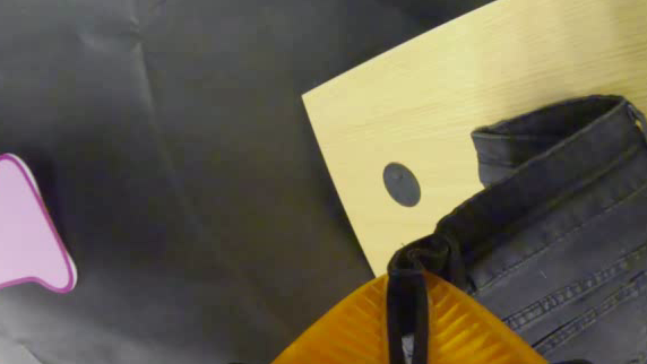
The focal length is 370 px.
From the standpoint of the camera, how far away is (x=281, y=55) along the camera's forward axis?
45.5 cm

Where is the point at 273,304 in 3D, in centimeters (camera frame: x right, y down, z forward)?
(-7.4, 18.9, 47.0)

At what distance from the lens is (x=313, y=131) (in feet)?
1.618

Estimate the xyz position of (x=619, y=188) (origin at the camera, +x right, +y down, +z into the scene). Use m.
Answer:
(0.179, 0.013, 0.171)

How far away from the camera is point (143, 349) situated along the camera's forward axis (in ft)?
1.251

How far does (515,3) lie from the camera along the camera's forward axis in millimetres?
207

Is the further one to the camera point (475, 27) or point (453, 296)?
point (475, 27)

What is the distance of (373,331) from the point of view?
106 millimetres

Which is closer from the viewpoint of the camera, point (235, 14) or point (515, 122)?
point (515, 122)

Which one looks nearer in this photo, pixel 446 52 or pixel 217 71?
pixel 446 52

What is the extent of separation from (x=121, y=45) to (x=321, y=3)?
28.4 cm

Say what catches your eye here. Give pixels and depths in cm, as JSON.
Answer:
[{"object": "jeans", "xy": [583, 228], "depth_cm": 17.9}]

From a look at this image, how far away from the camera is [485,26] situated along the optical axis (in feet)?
0.776

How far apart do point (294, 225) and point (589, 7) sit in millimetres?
428

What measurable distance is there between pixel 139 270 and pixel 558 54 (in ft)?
1.613

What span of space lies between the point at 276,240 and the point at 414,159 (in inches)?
8.55

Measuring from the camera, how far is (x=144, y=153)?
39.3 cm

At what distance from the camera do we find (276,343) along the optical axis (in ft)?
1.557
